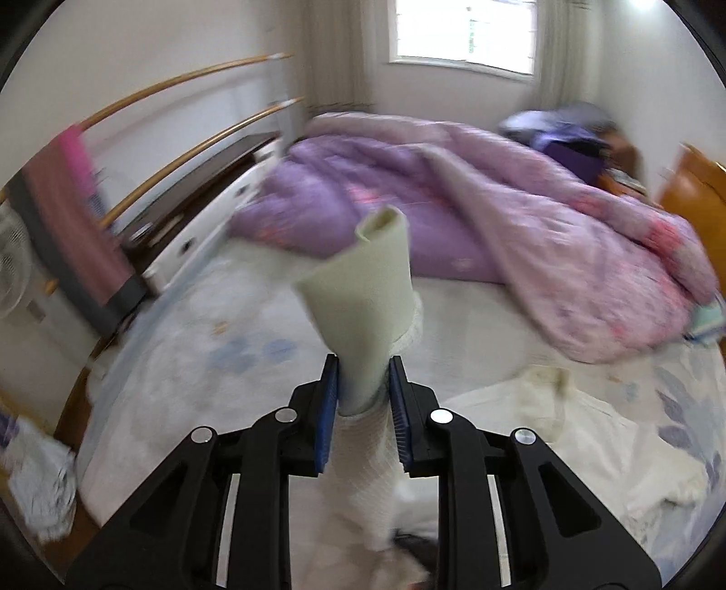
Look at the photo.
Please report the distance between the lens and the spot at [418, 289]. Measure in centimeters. It's 63.1 centimeters away.
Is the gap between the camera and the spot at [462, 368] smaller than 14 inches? no
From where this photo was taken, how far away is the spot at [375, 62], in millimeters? About 2081 millimeters.
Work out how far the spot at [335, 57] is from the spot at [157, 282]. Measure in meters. Roughly 2.571 meters.
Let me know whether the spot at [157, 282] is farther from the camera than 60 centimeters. yes
